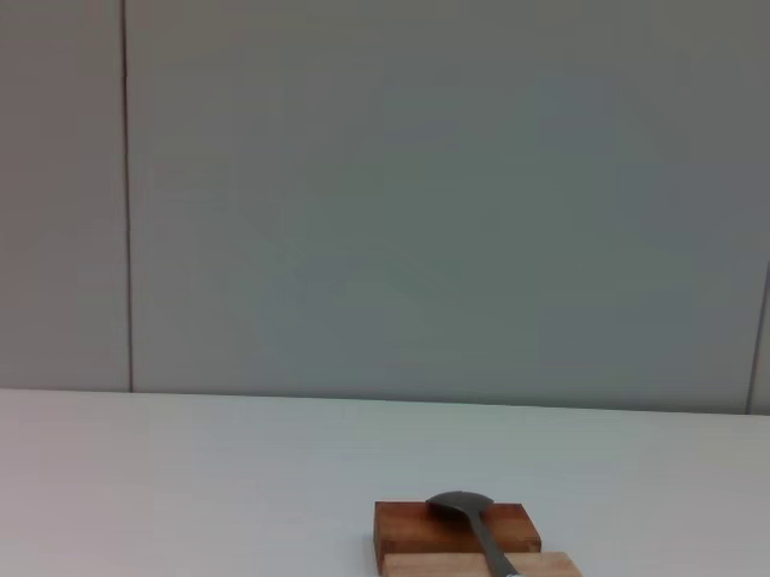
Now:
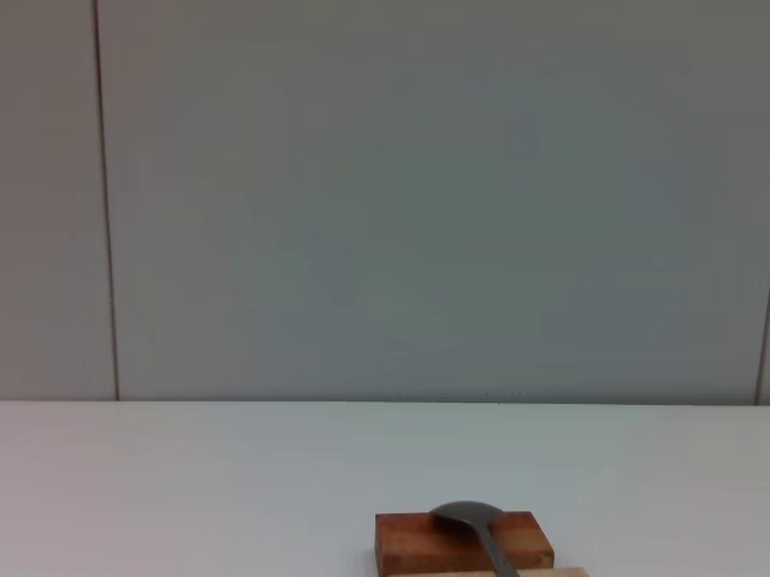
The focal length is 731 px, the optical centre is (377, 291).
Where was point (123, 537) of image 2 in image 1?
[136, 518]
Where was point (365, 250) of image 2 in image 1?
[372, 254]
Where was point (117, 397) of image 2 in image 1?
[130, 389]
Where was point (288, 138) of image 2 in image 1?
[301, 145]
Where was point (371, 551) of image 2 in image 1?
[369, 536]
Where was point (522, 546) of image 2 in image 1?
[511, 534]
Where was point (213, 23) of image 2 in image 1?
[233, 34]
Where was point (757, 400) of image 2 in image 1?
[748, 410]
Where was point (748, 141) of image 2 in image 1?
[744, 159]
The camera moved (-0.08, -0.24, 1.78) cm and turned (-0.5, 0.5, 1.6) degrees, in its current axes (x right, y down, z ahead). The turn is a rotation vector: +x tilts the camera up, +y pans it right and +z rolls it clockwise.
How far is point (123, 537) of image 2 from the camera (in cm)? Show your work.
Same point in image 1: (136, 518)
Lens distortion: small
Without the rotation = (136, 518) rotated by (0.5, -0.5, -1.6) degrees = (136, 518)
Parallax in y = 518 - 537 = -19 px
Pixels from centre = 518 - 291 = 227 px
Depth = (focal length * move down - pixels from centre * move ahead) / parallax = (731 * (-0.24) - 227 * 1.78) / (-19) = (-175.44 - 404.06) / (-19) = -579.5 / (-19) = 30.5 cm
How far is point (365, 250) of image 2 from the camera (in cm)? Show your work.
Same point in image 1: (372, 254)
Lens distortion: small
Without the rotation = (372, 254) rotated by (0.5, -0.5, -1.6) degrees = (364, 248)
Parallax in y = 248 - 250 = -2 px, too small to triangulate
Estimated depth: about 44.3 cm
